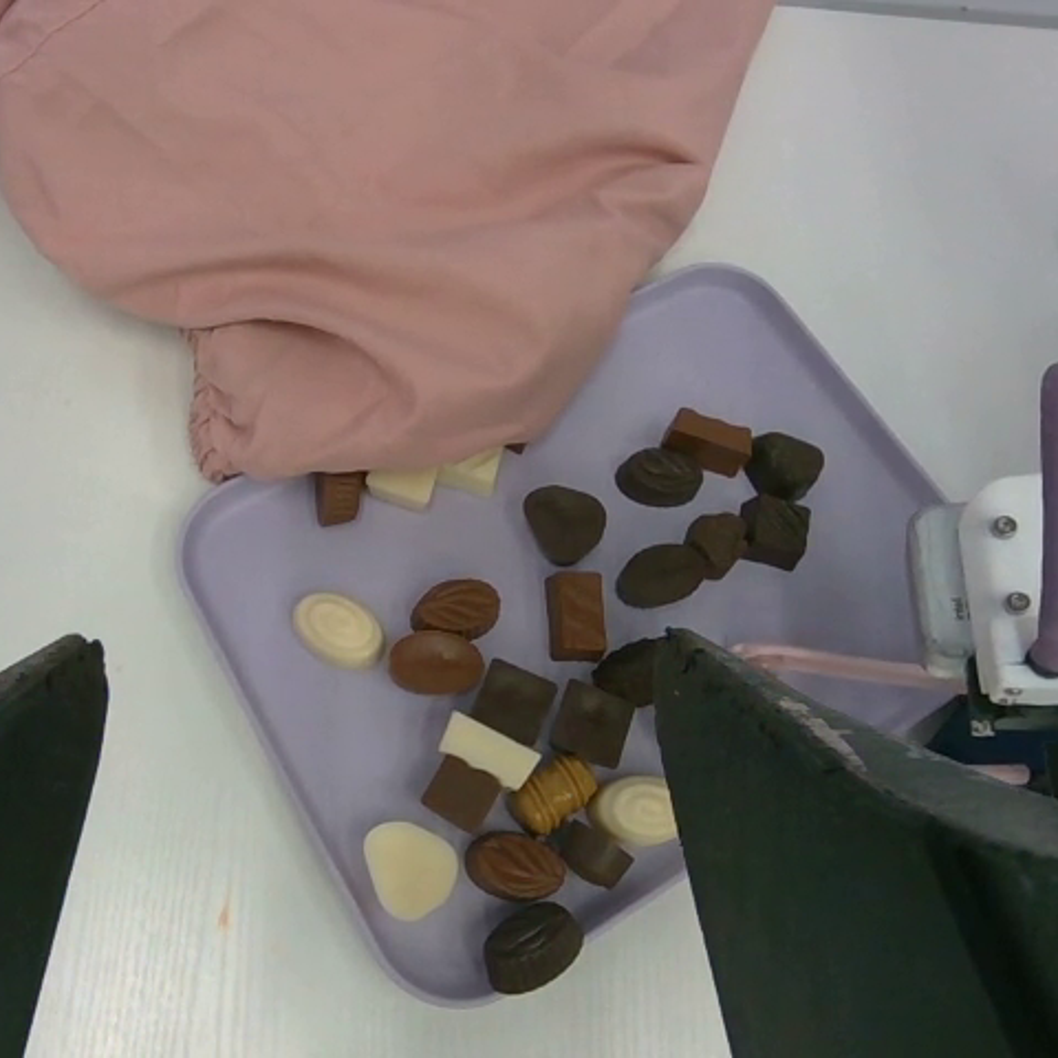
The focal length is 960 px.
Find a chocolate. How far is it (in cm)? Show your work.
Location: (574, 616)
Edge pixels: (572, 571), (579, 661)
Span in the image = sqrt((579 - 572)^2 + (661 - 571)^2) = 90 px
Actual span: about 3.6 cm
Depth = focal length * actual span / span in the image = 960 * 3.6 / 90 = 38.4 cm
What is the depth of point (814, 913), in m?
0.093
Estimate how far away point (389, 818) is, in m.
0.356
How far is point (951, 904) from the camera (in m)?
0.071
